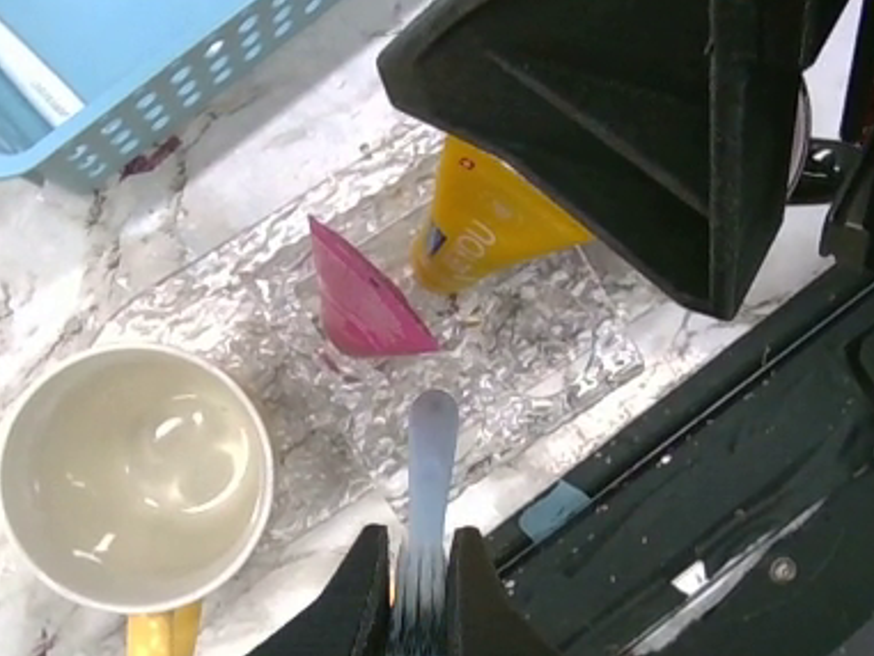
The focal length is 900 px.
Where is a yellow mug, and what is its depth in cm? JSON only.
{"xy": [141, 475], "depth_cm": 35.9}
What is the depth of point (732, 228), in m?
0.118
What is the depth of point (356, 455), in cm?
37.7
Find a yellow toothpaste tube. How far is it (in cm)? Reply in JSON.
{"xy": [489, 230], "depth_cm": 26.2}
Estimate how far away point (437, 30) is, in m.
0.143
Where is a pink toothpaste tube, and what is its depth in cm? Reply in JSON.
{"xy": [363, 301], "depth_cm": 24.2}
